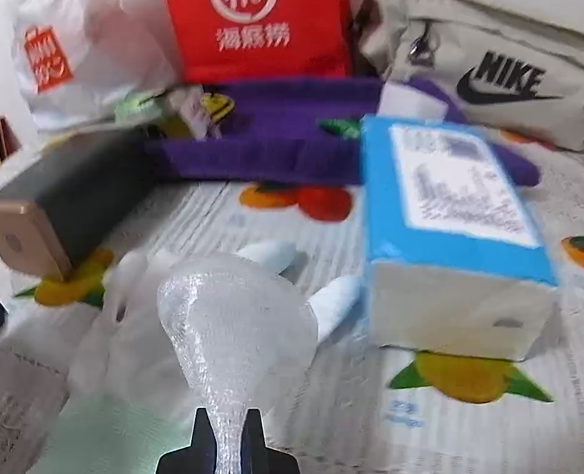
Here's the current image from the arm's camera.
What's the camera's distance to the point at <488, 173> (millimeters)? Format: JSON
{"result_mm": 198}
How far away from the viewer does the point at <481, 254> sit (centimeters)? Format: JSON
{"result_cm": 14.5}
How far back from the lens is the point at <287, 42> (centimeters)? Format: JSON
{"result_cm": 45.3}
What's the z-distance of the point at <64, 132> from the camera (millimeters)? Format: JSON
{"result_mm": 516}
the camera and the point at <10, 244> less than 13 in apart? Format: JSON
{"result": true}
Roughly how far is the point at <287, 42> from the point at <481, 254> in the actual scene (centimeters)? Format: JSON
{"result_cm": 40.8}
